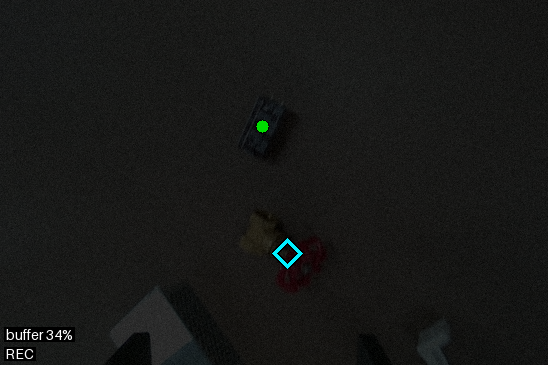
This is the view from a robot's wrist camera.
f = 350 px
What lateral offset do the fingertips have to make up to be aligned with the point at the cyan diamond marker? I need to move sideways to line up with the point at the cyan diamond marker, and the move is 19 millimetres right.
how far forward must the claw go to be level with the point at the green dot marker Projected onto the approach axis, the distance from the fingertips to the point at the green dot marker comes to 127 millimetres.
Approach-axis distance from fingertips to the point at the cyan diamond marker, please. Measured along the approach axis, the fingertips are short of the point at the cyan diamond marker by 123 millimetres.
